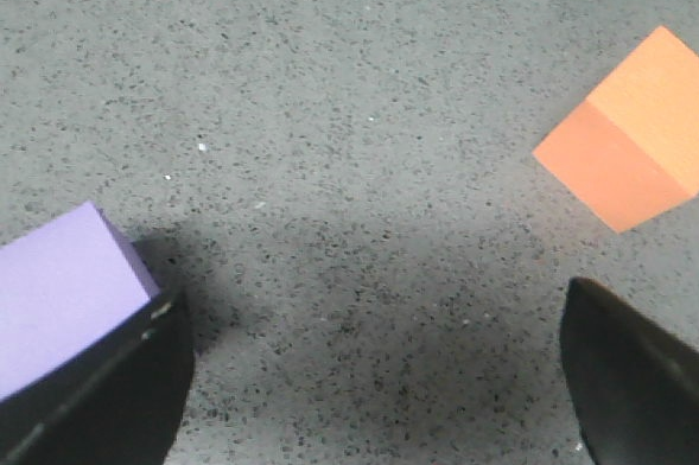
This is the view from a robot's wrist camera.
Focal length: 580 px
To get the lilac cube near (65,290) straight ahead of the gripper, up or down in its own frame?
Down.
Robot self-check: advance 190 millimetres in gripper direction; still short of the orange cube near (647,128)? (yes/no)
No.
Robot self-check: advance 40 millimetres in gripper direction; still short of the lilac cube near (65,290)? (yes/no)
Yes.
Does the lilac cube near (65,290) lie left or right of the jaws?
left
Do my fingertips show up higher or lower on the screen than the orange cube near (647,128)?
Lower.
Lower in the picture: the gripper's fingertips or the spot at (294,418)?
The spot at (294,418).
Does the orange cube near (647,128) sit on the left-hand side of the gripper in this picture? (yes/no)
No.
